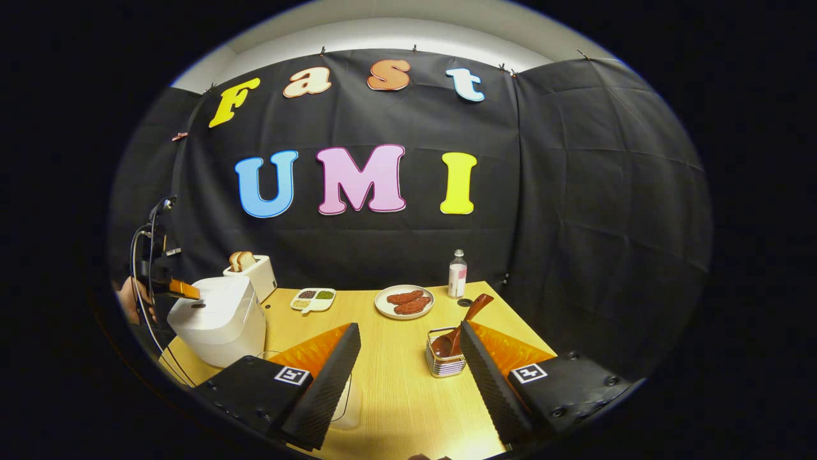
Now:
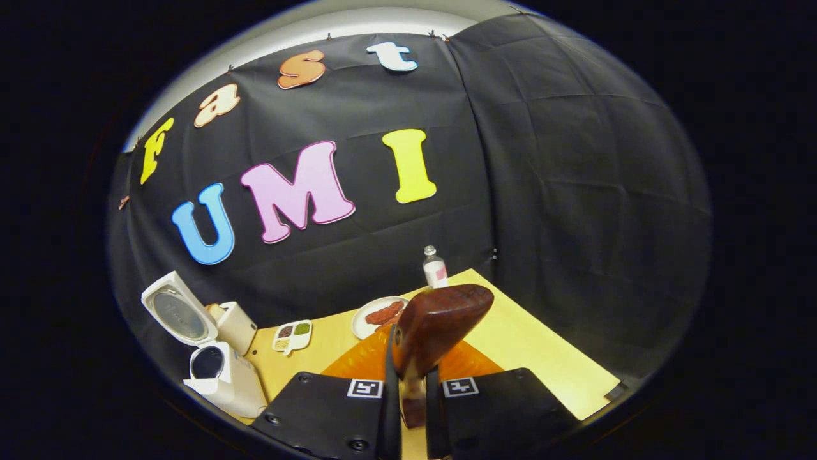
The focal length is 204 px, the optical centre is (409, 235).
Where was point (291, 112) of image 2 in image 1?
[374, 112]
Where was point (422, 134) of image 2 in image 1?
[474, 160]
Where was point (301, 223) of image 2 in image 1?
[357, 206]
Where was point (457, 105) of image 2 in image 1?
[509, 141]
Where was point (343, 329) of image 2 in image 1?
[365, 303]
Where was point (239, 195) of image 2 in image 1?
[311, 166]
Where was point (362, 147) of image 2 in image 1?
[424, 158]
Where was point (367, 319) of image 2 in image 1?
[389, 299]
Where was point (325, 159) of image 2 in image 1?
[393, 160]
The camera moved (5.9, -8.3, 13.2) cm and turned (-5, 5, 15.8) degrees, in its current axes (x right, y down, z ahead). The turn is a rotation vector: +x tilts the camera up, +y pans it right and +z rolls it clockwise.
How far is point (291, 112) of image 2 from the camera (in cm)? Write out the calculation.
Match in image 1: (374, 112)
Lens distortion: too large to triangulate
Depth by eye ≈ 54.8 cm
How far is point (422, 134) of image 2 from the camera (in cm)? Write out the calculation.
Match in image 1: (474, 160)
Lens distortion: too large to triangulate
Depth by eye ≈ 75.6 cm
